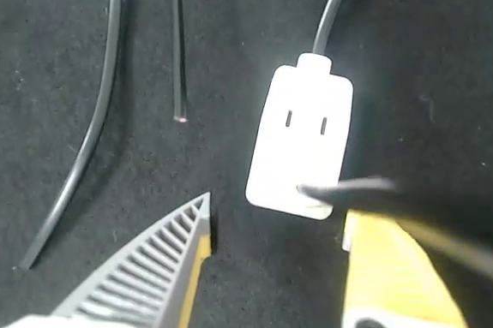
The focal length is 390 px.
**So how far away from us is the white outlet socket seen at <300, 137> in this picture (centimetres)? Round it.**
Approximately 13 centimetres.

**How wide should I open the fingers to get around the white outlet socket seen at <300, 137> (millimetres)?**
Approximately 28 millimetres.

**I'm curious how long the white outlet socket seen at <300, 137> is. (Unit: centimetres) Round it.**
Approximately 5 centimetres.

